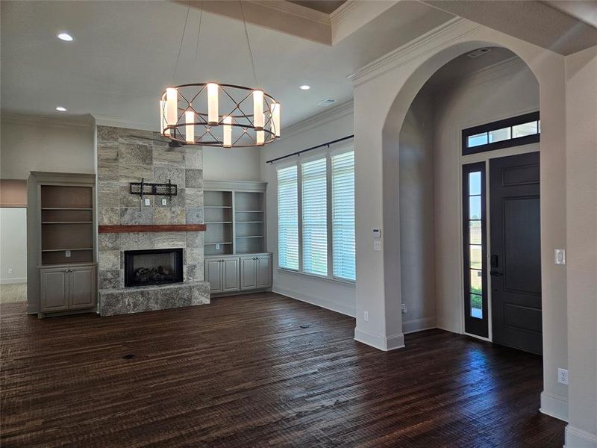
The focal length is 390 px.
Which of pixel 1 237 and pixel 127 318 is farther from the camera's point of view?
pixel 1 237

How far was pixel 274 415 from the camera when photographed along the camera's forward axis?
3107 mm

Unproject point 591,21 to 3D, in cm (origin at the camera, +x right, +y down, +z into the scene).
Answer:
(169, -117, 223)

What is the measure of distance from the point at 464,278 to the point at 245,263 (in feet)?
15.5

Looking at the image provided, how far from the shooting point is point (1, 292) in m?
8.91

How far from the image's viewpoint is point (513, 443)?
8.77 ft

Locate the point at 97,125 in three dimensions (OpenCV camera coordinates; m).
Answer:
(-3.56, -1.74, 6.87)

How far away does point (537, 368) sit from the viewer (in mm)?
3988

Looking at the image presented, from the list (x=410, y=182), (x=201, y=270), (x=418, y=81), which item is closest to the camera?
(x=418, y=81)

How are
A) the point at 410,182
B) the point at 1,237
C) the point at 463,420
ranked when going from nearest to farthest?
the point at 463,420
the point at 410,182
the point at 1,237

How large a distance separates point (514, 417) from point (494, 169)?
2846 mm

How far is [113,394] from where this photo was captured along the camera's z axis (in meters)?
3.55

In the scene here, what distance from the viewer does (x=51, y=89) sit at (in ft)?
18.3

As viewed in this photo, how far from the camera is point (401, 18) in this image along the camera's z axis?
11.9 feet

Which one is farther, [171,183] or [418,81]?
[171,183]

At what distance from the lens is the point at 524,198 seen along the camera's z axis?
4.42m

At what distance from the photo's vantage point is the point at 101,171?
22.7 feet

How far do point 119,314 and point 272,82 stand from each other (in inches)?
185

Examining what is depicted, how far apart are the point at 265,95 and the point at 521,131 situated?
3.00 m

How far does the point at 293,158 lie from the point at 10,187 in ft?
20.6

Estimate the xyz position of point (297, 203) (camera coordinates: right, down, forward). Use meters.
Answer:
(-0.02, -0.41, 7.69)

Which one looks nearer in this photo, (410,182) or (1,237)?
(410,182)

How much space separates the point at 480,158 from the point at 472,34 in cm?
177
